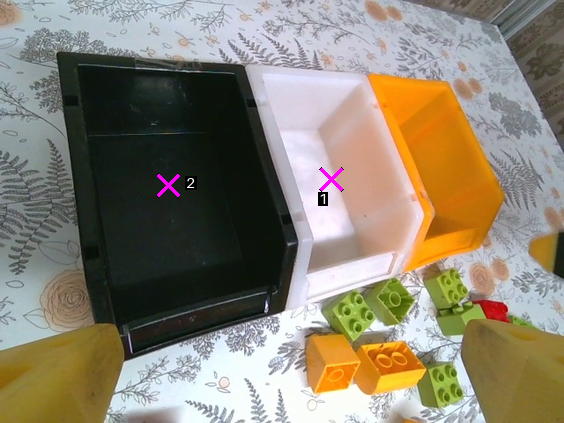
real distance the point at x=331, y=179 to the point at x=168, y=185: 16.1 cm
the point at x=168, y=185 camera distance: 27.6 cm
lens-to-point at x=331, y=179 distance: 35.3 cm
